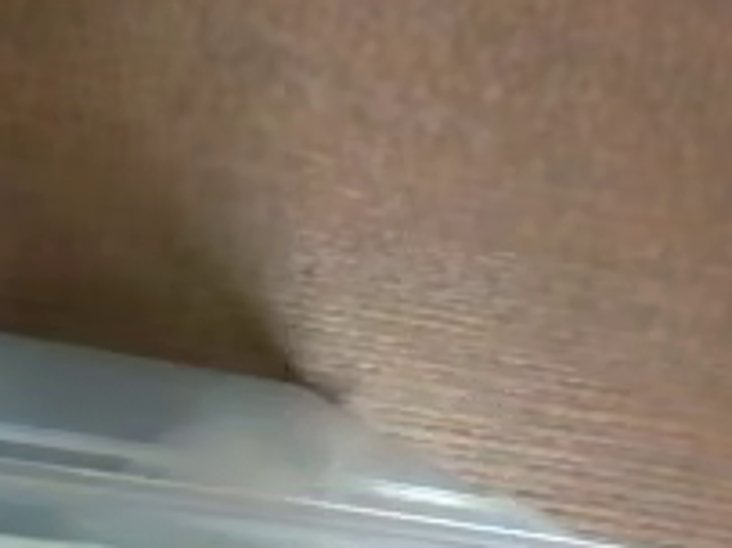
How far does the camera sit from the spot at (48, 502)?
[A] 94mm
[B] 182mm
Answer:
A
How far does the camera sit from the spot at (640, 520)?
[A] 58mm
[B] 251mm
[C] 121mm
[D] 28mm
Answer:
B
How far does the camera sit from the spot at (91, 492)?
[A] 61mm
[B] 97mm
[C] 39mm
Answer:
B
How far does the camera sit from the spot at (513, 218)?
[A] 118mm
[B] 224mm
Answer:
B
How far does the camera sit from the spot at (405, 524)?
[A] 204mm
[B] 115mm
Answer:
B
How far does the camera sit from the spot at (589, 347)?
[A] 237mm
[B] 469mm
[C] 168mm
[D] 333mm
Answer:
A
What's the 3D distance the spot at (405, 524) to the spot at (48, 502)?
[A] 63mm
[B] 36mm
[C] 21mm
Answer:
B
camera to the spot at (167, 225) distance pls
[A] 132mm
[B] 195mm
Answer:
B
